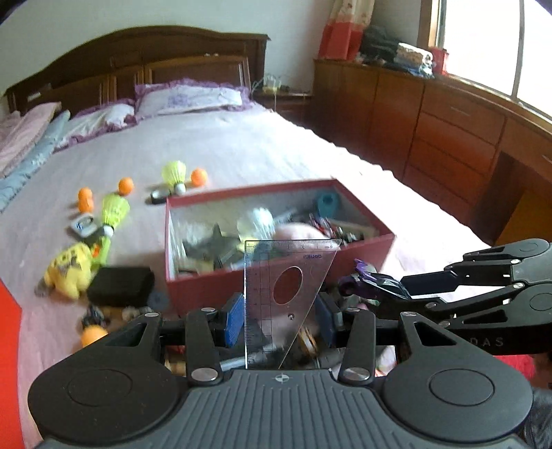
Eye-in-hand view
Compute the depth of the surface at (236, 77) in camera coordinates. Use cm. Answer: ~157.9 centimeters.
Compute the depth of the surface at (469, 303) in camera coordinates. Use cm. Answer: ~12.5 centimeters.
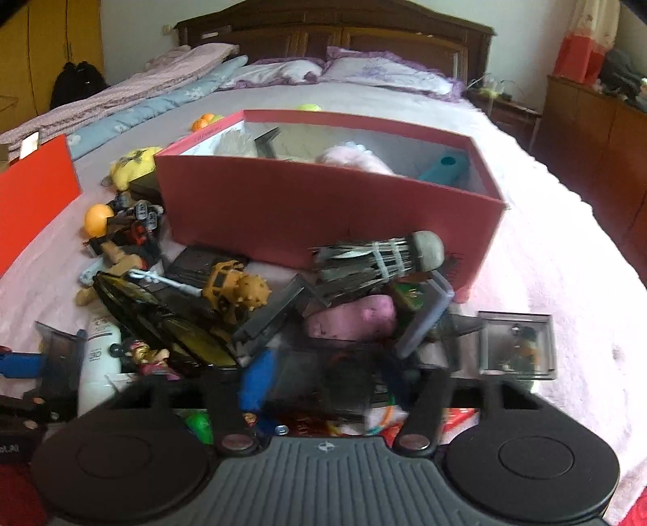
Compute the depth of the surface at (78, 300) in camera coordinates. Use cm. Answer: ~20.1 centimeters.
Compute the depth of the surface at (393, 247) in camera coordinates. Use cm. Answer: ~17.7 centimeters.
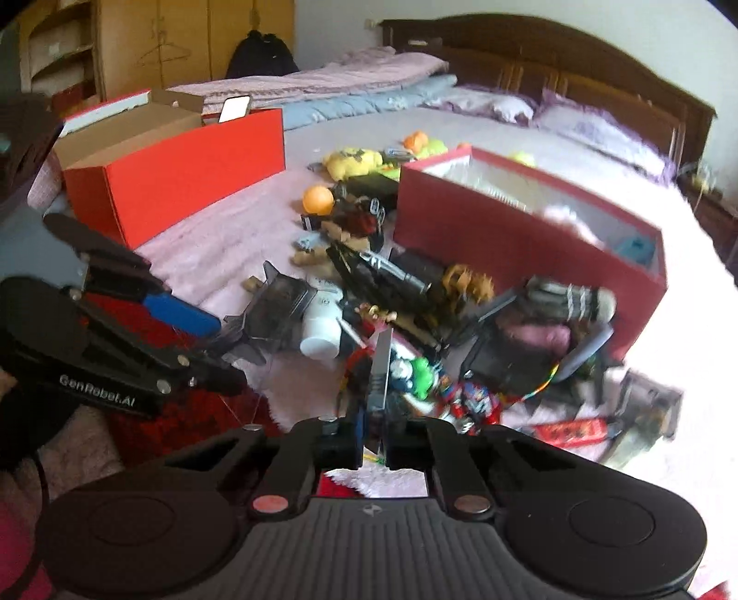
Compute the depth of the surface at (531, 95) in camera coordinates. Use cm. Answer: ~140.6 centimeters.
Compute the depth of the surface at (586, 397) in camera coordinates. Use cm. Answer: ~23.1 centimeters.
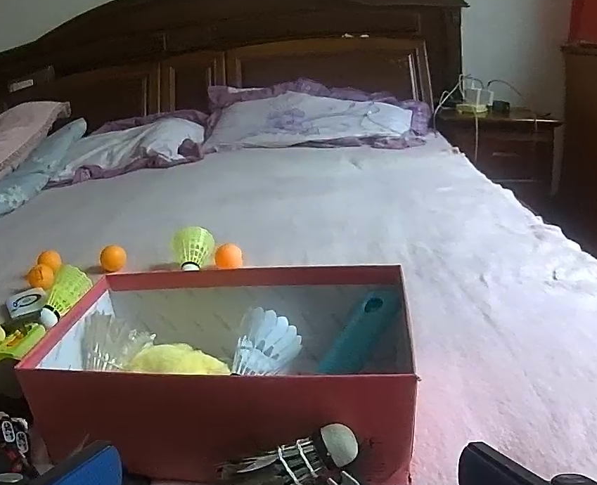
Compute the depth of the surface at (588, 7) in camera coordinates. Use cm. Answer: ~171.0 centimeters.
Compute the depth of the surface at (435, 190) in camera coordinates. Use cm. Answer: ~105.0 centimeters.
